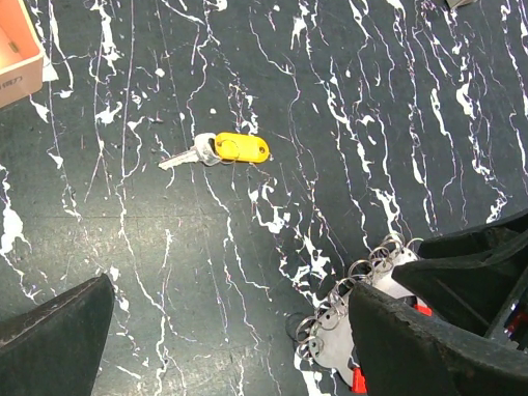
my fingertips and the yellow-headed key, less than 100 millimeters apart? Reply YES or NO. NO
